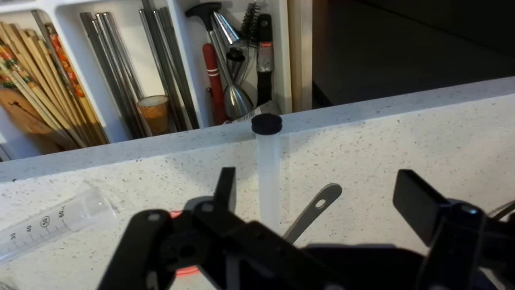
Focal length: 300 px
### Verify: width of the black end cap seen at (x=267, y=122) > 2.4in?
no

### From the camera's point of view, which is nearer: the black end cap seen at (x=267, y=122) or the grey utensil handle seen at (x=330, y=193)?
the black end cap

